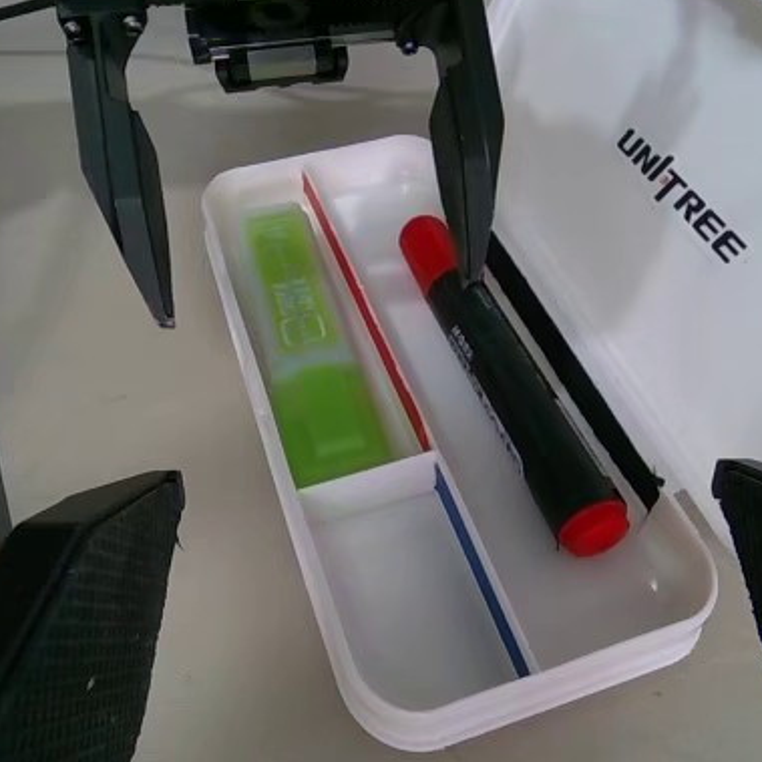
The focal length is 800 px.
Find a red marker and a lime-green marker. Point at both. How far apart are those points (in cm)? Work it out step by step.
Red marker: at (586, 513), depth ≈ 18.9 cm
Lime-green marker: at (326, 415), depth ≈ 21.2 cm
Gap in the image plane ≈ 6.8 cm
Depth gap = 21.2 − 18.9 = 2.3 cm
Straight-line distance = √(gap in the image plane² + depth gap²) = √(6.8² + 2.3²) = 7.2 cm
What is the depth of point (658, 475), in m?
0.202
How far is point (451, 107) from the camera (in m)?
0.201
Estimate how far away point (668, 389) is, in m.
0.204
